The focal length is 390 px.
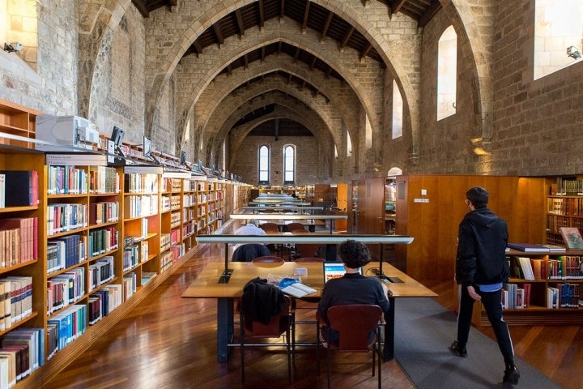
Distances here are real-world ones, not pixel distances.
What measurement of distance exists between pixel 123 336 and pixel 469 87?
764cm

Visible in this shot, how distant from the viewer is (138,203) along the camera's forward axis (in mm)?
5406

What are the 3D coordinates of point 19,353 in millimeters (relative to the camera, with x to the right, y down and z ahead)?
(-1966, 1148, 2809)

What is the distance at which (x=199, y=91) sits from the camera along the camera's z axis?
13.1m

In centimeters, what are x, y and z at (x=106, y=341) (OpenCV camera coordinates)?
(-191, 151, 401)

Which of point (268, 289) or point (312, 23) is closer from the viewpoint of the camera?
point (268, 289)

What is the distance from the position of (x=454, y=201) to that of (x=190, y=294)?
16.9 ft

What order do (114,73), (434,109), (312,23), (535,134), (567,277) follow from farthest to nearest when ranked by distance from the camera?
(312,23)
(434,109)
(114,73)
(535,134)
(567,277)

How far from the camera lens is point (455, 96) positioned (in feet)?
30.2

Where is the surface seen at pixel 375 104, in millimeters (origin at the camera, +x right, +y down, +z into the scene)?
(2886, -3082, 13406)

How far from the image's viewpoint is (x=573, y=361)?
357 centimetres

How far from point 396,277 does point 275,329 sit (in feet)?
4.45

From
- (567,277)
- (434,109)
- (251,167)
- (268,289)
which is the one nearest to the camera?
(268,289)

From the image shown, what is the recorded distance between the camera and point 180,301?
544cm

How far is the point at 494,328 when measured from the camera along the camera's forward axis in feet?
10.4

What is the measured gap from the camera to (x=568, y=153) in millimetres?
5094

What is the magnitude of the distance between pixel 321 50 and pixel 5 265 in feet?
39.4

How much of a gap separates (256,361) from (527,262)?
3.29m

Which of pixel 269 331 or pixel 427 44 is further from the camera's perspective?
pixel 427 44

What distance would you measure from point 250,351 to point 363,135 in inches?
541

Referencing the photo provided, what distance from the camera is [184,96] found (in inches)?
515

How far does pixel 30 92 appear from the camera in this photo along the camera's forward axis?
16.9 ft

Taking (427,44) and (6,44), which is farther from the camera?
(427,44)
